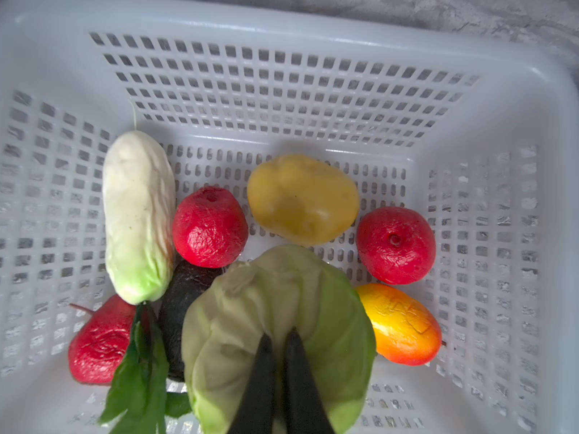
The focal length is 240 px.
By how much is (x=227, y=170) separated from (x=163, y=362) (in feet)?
0.505

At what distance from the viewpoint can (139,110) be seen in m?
0.202

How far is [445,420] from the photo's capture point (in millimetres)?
189

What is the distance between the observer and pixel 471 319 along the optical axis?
0.189m

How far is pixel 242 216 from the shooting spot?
19.1cm

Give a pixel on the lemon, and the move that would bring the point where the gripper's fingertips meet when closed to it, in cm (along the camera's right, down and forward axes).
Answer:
(301, 199), offset (1.4, -6.0, 8.8)

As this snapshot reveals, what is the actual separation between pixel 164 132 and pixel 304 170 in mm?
141

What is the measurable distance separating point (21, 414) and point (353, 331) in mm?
212

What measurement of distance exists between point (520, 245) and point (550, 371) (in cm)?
6.7

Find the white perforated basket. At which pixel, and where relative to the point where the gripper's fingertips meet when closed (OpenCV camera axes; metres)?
(283, 82), offset (0.000, -0.136, 0.072)

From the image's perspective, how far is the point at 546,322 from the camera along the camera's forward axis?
149 mm

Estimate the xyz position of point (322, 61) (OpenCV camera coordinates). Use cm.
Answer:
(2.0, -9.1, 14.9)

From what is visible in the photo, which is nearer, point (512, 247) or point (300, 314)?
point (300, 314)

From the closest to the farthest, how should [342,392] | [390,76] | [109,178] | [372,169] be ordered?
[342,392] → [390,76] → [109,178] → [372,169]

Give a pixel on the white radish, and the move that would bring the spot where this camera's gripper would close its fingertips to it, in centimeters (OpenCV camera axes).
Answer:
[138, 214], offset (-10.8, -5.0, 8.1)

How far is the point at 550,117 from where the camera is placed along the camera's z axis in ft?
0.499

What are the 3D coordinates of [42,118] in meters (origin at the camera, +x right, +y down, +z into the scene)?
(-0.162, -0.060, 0.150)

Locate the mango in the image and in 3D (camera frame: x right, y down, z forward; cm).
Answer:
[401,323], at (8.4, 7.5, 19.0)

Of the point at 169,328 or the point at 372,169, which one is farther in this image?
the point at 372,169

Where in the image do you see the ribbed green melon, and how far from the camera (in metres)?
(245, 319), 0.093 metres

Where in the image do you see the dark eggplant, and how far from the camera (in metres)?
[185,297], 0.181 metres

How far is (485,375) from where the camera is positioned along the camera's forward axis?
17.7 cm

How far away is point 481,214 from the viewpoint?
188mm
